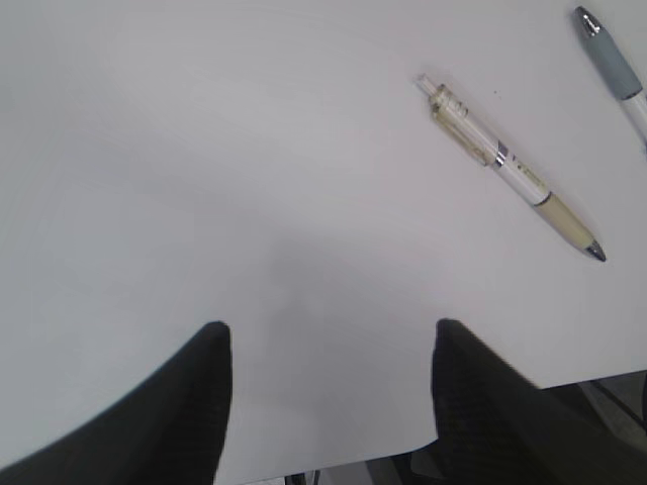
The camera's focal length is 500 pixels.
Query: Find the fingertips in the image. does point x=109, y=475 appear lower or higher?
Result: In the image, point x=109, y=475 appears lower than the fingertips.
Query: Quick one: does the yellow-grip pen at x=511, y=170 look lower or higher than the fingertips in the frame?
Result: In the frame, the yellow-grip pen at x=511, y=170 appears higher than the fingertips.
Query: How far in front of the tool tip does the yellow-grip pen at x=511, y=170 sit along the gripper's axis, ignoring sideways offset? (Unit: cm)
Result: 16.3 cm in the pointing direction.
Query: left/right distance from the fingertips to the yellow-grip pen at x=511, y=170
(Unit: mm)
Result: Close to 98 mm right.
